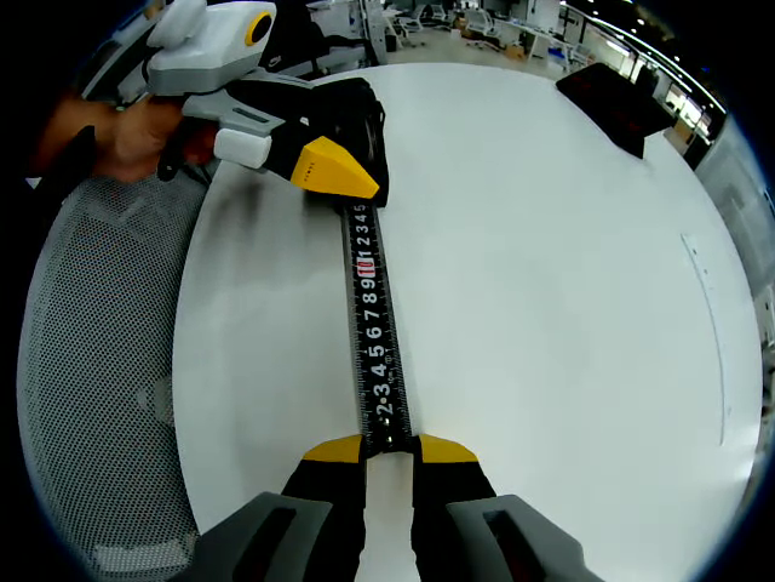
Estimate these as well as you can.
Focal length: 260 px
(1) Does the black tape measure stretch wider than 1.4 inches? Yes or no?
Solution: No.
